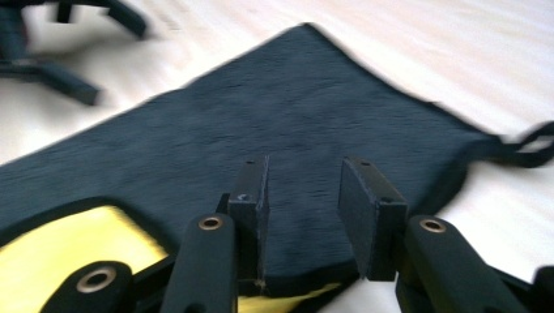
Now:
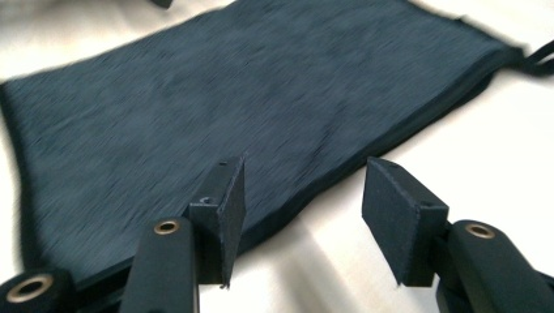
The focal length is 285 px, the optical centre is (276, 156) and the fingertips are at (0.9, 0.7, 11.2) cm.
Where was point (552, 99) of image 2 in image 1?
[537, 199]
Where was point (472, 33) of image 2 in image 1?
[447, 119]
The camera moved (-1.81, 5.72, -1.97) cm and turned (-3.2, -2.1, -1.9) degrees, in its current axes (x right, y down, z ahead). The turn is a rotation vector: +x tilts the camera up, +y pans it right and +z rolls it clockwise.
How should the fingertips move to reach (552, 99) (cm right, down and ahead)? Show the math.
Same point in image 1: (537, 199)
Lens distortion: small
Without the rotation = (537, 199) rotated by (3.2, 2.1, 1.9) degrees = (553, 193)
Disparity in y = 193 - 99 = 94 px
Pixels from centre = 193 - 156 = 37 px
Depth = (focal length * move down - pixels from centre * move ahead) / disparity = (285 * 5.72 - 37 * (-1.97)) / 94 = (1630.2 - (-72.89)) / 94 = 1703.09 / 94 = 18.1 cm
Right of the camera = (x - centre x) * depth / focal length = (552 - 276) * 18.1 / 285 = 17.5 cm
Down from the camera = (y - centre y) * depth / focal length = (99 - 156) * 18.1 / 285 = -3.6 cm
Offset = (right, down, depth) - fingertips = (17.5, -3.6, 18.1) - (0.9, 0.7, 11.2) = (16.6, -4.3, 6.9) cm
Between the fingers? no
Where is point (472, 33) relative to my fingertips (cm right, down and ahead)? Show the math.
Same point in image 1: (447, 119)
Lens distortion: small
Without the rotation = (447, 119) rotated by (3.2, 2.1, 1.9) degrees = (465, 108)
Disparity in y = 108 - 33 = 75 px
Pixels from centre = 108 - 156 = -48 px
Depth = (focal length * move down - pixels from centre * move ahead) / disparity = (285 * 5.72 - (-48) * (-1.97)) / 75 = (1630.2 - 94.56) / 75 = 1535.64 / 75 = 20.5 cm
Right of the camera ≈ 14.2 cm
Down from the camera ≈ -9.0 cm
Offset = (right, down, depth) - fingertips = (14.2, -9.0, 20.5) - (0.9, 0.7, 11.2) = (13.3, -9.7, 9.3) cm
Between the fingers? no
